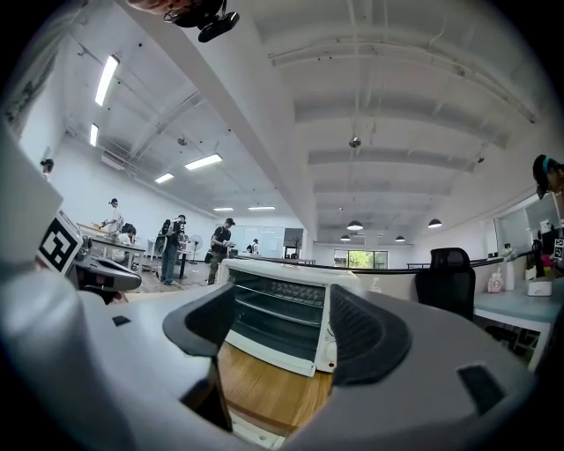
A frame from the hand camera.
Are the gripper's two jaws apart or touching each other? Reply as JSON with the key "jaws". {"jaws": "apart"}
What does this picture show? A wide fisheye view from a gripper shows its two dark jaws in front of a small white oven on a wooden surface, with people standing in a large white room behind.
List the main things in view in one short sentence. In view are gripper jaws, a white countertop oven, a black office chair, a black-and-white square marker, tables, ceiling lights and several people.
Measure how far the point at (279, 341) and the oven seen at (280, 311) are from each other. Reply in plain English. My estimate is 0.10 meters.
